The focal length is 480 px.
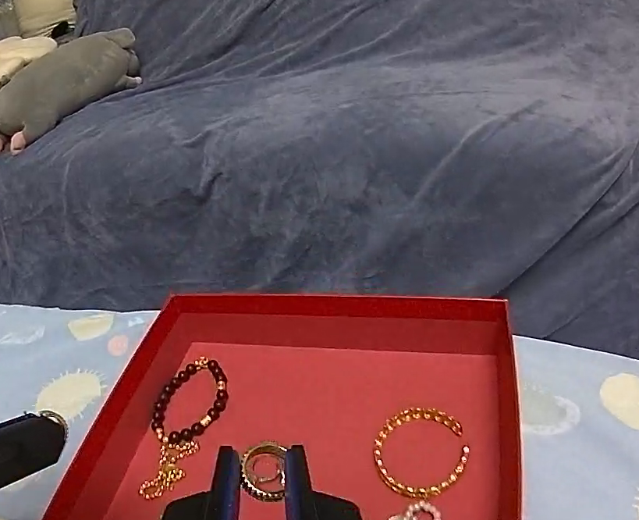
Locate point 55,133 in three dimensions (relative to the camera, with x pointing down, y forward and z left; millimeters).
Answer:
(-317, 970, 597)

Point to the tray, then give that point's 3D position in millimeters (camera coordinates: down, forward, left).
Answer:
(339,302), at (28, 317, -13)

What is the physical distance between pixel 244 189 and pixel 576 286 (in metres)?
0.56

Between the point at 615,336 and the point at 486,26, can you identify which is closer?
the point at 615,336

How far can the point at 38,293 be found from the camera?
1.02 m

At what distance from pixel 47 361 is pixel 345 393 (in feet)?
0.88

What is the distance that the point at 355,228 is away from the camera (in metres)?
0.76

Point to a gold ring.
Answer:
(263,461)

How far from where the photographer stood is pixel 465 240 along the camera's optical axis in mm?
708

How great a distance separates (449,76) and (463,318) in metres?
0.65

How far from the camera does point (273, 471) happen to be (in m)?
0.27

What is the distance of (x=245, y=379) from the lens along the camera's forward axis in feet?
1.08

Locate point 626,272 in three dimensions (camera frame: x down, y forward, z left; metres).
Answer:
(-0.001, 0.640, -0.479)

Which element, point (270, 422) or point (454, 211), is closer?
point (270, 422)

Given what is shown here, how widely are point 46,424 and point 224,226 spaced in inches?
27.34

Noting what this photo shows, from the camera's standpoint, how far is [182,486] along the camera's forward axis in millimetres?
263

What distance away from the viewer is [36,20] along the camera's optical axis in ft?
4.50

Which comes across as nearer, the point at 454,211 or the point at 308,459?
the point at 308,459

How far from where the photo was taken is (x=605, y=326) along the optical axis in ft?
2.19
